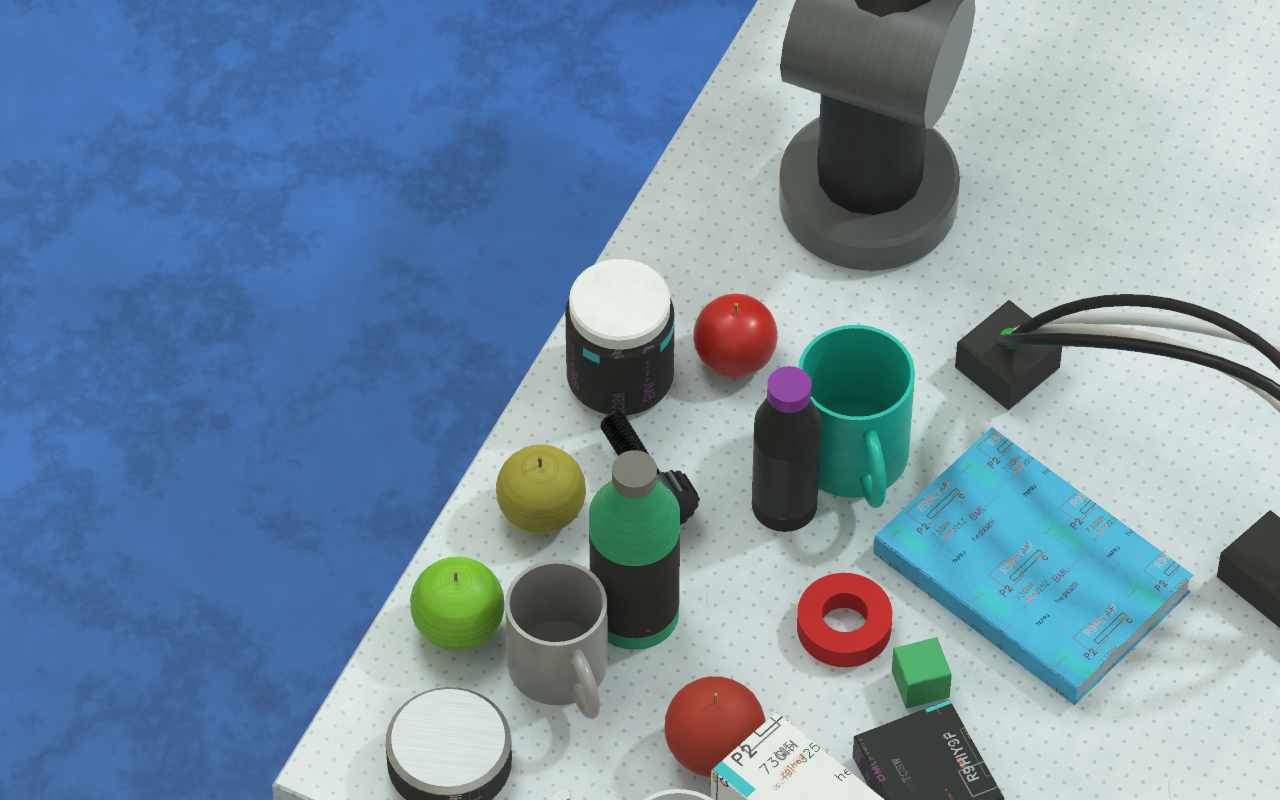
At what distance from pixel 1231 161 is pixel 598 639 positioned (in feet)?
2.15

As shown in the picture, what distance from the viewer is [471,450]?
4430mm

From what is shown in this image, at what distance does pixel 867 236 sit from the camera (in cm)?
368.5

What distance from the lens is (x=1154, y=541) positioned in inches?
140.77

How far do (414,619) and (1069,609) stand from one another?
45.2 cm

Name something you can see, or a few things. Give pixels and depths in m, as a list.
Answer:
- mug (861, 409): 3.635 m

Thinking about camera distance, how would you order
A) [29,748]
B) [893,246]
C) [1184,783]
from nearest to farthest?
[1184,783] < [893,246] < [29,748]

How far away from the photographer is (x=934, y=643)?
349.0 centimetres

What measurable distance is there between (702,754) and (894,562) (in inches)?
8.94

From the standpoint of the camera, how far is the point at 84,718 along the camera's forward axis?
14.022 feet

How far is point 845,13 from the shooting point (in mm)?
3547

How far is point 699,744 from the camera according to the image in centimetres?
342.0

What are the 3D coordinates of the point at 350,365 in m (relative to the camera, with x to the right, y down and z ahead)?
(-0.255, -0.030, 4.482)

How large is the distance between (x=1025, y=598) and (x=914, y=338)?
0.814 ft

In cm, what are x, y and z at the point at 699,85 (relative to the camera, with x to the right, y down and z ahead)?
(5.5, -28.8, 466.2)

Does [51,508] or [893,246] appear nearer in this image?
[893,246]

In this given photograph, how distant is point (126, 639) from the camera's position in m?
4.32

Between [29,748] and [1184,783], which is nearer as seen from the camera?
[1184,783]
